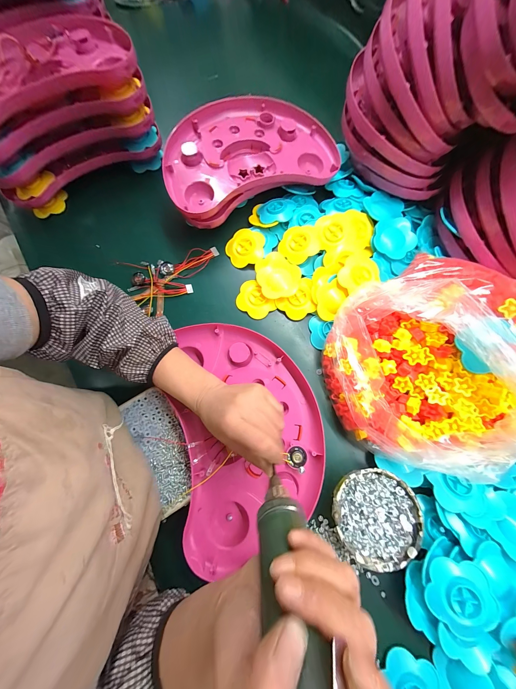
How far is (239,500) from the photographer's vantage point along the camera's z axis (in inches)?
12.44

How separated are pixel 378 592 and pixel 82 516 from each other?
396 millimetres

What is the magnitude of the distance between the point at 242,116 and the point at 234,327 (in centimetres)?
46.1

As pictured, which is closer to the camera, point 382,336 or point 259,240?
point 382,336

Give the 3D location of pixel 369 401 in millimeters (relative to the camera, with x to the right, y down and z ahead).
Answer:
(169, 87, 343)

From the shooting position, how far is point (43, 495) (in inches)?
6.44

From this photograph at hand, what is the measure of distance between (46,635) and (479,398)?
0.492 metres

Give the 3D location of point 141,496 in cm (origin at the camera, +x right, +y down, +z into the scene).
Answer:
(-13.8, 17.9, 26.7)

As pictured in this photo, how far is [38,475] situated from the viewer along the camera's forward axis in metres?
0.166

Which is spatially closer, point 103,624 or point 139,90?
point 103,624

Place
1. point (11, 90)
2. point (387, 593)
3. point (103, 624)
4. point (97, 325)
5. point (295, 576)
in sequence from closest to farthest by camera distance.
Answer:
point (295, 576) < point (103, 624) < point (97, 325) < point (387, 593) < point (11, 90)

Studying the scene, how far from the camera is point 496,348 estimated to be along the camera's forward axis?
279 mm

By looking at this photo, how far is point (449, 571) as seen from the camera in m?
0.287

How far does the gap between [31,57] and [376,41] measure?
58.5cm

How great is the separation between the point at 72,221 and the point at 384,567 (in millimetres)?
832

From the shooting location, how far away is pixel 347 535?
0.310 m

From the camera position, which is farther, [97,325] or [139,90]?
[139,90]

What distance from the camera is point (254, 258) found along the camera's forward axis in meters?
0.441

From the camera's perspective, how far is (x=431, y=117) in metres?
0.345

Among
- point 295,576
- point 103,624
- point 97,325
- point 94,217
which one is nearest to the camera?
point 295,576

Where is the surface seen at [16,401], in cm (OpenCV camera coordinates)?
(-18.4, 4.3, 17.2)

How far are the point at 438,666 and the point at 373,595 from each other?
0.332 ft

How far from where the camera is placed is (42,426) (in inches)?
7.09
